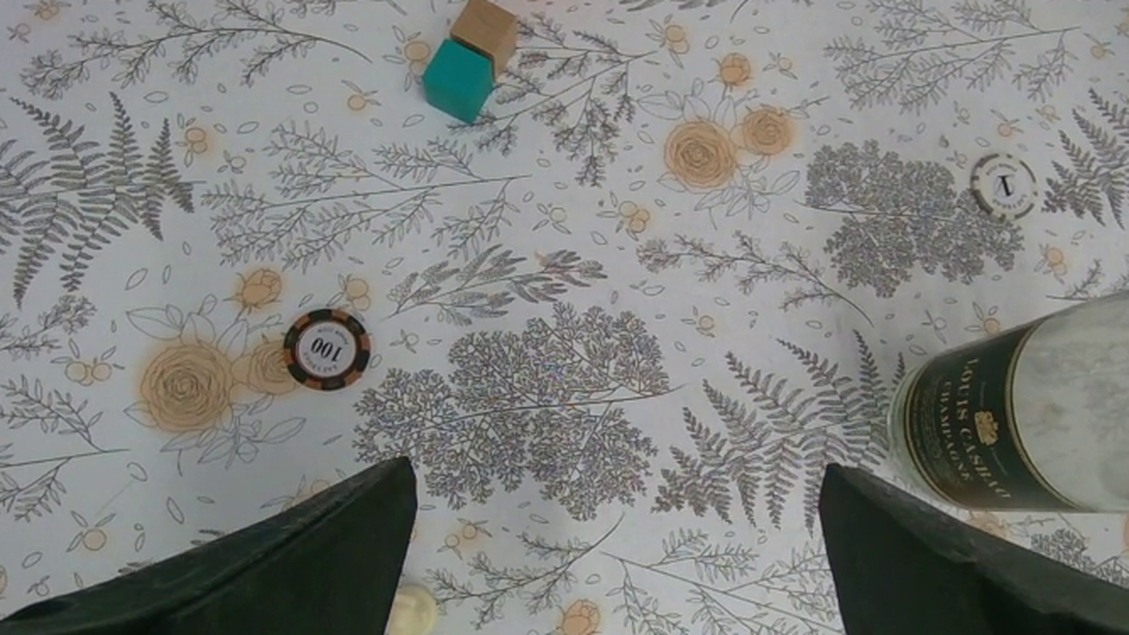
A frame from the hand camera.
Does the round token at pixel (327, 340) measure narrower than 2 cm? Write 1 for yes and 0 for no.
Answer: 0
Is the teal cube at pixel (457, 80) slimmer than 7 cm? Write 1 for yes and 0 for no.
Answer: 1
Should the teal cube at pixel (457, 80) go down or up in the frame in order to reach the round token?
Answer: down
